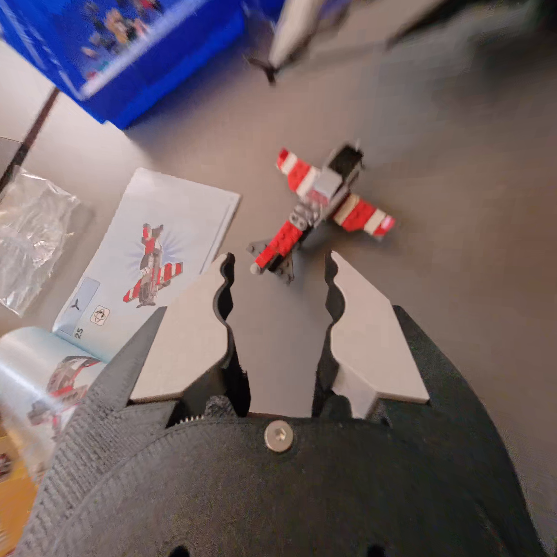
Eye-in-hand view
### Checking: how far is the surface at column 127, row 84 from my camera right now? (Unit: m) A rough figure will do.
about 0.23 m

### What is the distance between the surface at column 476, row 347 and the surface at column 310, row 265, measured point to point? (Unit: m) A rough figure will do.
about 0.14 m

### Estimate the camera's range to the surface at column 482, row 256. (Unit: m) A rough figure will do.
about 0.18 m

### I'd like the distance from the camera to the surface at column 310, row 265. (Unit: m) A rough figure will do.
about 0.20 m

